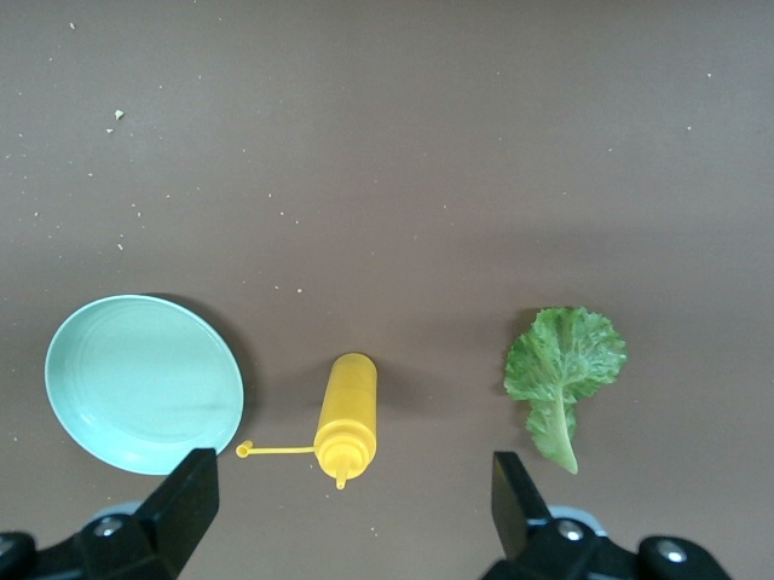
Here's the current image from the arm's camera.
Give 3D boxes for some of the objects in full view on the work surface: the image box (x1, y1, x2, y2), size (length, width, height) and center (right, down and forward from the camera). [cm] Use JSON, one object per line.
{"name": "yellow squeeze bottle", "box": [236, 353, 377, 489], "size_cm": [9.9, 3.6, 15.8], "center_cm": [-5.9, 9.5, 40.7]}
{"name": "green lettuce leaf", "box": [504, 307, 628, 474], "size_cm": [14.6, 10.4, 3.8], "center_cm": [17.1, 8.9, 46.5]}

